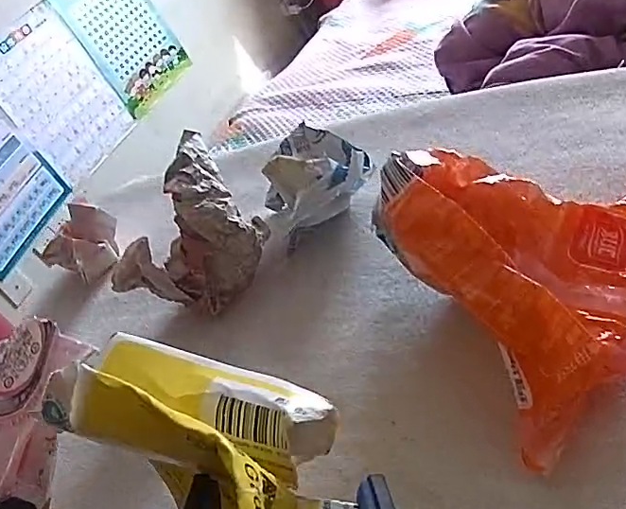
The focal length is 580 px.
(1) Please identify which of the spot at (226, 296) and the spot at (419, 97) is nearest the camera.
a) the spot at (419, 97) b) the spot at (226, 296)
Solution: b
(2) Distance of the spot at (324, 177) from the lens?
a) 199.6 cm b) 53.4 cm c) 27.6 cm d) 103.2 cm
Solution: c
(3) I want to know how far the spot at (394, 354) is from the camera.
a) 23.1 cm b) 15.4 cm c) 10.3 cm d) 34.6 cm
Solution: a
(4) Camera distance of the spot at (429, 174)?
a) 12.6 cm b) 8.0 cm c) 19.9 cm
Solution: c
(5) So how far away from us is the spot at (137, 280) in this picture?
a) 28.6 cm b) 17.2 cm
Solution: a
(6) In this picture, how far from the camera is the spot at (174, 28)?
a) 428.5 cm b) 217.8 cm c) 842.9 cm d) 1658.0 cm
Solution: b
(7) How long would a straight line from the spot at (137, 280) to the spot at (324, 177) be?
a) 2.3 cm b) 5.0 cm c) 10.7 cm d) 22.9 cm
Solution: c
